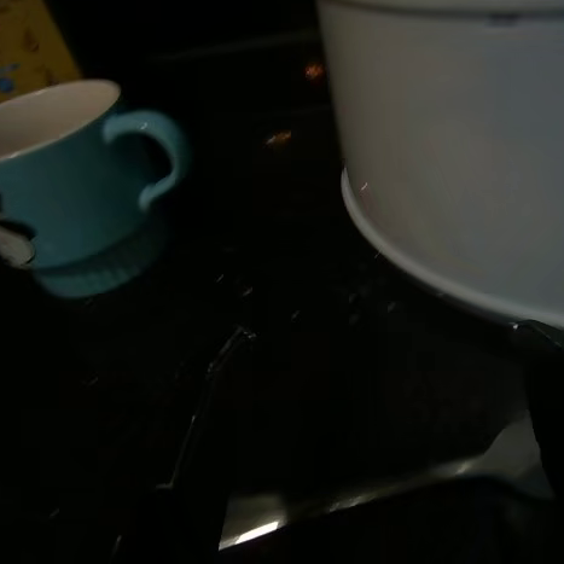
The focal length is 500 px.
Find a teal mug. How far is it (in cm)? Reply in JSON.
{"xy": [59, 167], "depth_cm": 19.4}
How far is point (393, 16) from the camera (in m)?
0.130
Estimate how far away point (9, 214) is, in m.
0.198
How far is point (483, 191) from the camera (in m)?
0.147
